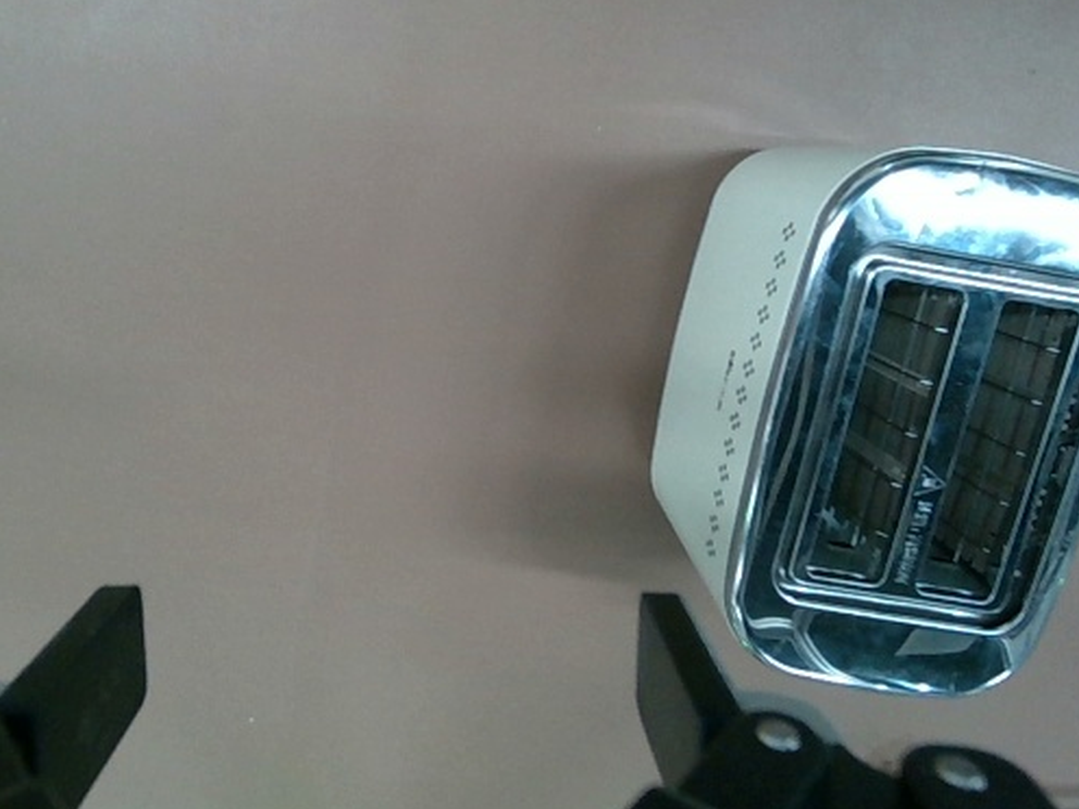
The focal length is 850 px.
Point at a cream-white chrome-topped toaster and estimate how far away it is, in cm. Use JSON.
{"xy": [910, 333], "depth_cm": 38.1}
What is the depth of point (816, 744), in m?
0.103
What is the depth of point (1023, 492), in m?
0.376
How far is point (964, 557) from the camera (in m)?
0.397
